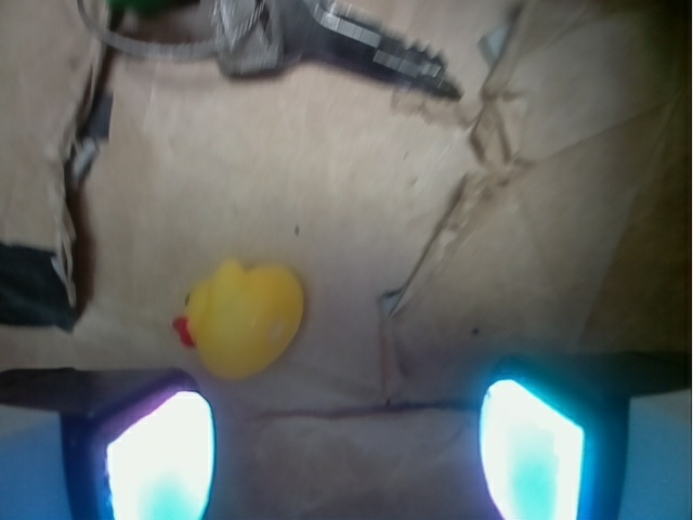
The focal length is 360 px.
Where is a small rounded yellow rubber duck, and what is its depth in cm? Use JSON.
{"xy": [244, 316], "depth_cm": 8.9}
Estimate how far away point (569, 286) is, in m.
0.102
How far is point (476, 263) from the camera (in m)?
0.103
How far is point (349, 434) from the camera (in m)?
0.110
